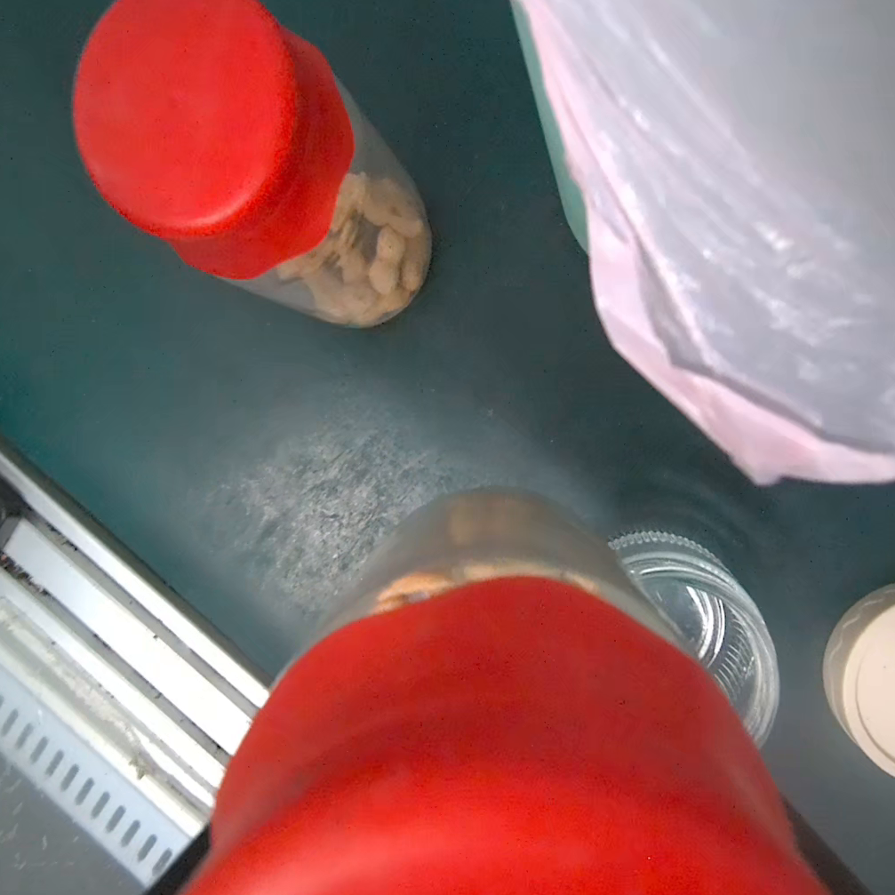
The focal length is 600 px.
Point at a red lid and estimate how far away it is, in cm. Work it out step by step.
Pixel: (215, 135)
Edge pixels: (133, 222), (290, 33)
Apparent span = sqrt((290 - 133)**2 + (222 - 33)**2) = 246 px
Real span ~ 6.3 cm
Distance = focal length * real span / apparent span = 600 * 6.3 / 246 = 15.4 cm
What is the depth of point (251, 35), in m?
0.158
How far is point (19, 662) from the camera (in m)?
0.323
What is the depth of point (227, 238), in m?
0.166
